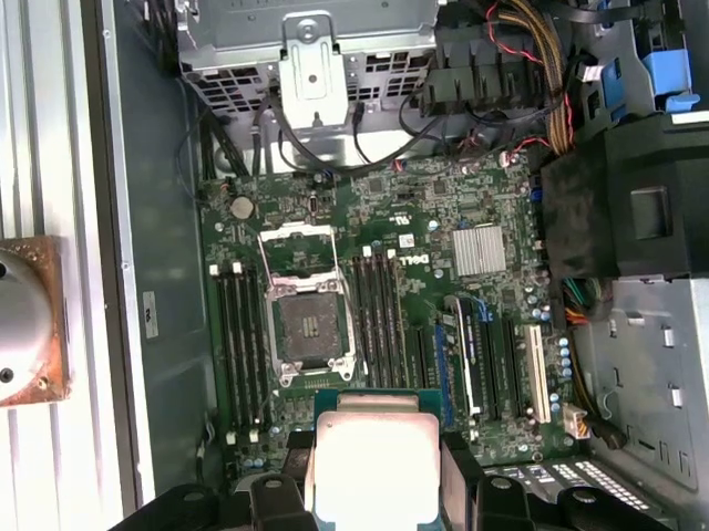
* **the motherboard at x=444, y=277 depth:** 40.0 cm
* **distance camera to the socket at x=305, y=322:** 39.5 cm
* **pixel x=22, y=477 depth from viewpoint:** 41.3 cm
